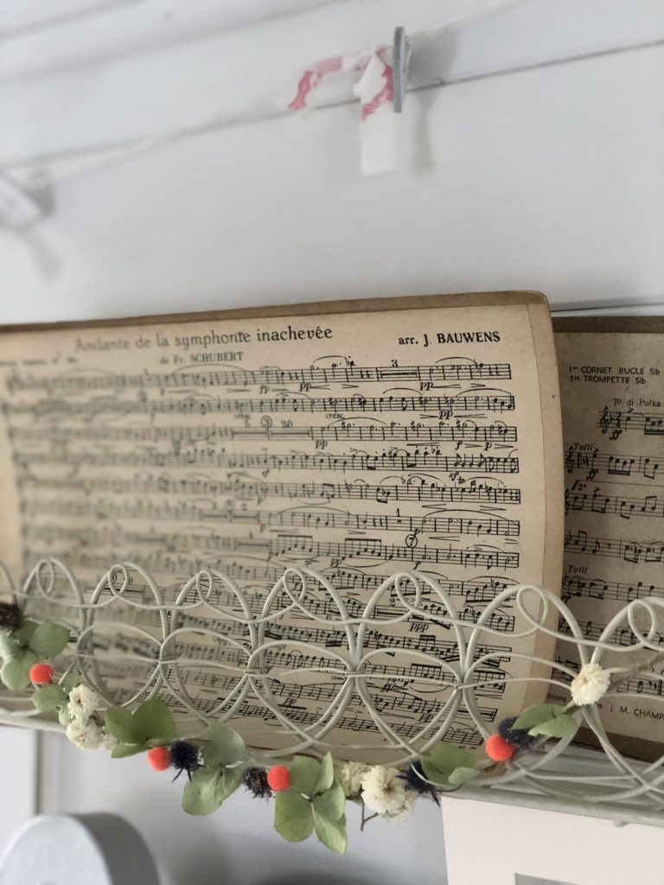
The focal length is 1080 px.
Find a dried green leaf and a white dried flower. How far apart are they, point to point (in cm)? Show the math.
Dried green leaf: at (209, 789), depth ≈ 32.7 cm
White dried flower: at (384, 791), depth ≈ 30.8 cm
Gap across the image ≈ 5.3 cm
Depth gap = 32.7 - 30.8 = 1.9 cm
Distance = √(gap across the image² + depth gap²) = √(5.3² + 1.9²) = 5.6 cm
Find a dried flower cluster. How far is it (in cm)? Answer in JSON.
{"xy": [84, 719], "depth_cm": 34.1}
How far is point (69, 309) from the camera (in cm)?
45.9
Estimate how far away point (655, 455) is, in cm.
35.1
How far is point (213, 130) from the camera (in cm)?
43.2
